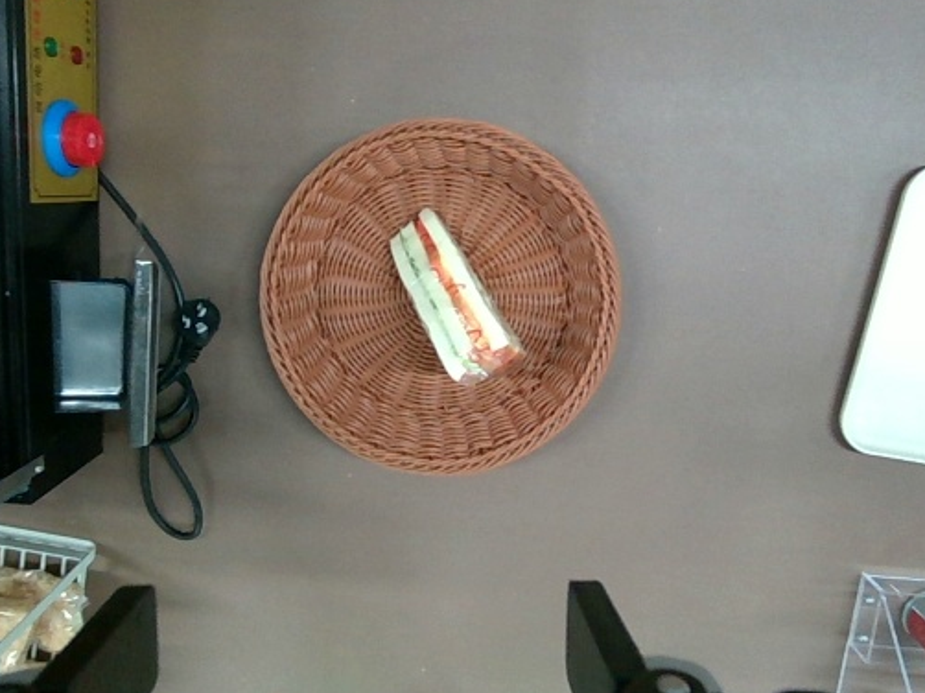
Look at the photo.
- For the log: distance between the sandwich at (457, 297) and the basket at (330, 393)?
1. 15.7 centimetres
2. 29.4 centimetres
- 1
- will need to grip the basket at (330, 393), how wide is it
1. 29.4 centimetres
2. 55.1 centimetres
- 1
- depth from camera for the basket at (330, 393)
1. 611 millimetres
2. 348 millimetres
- 1
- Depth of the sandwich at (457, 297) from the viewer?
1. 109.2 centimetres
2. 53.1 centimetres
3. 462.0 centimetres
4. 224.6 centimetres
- 2
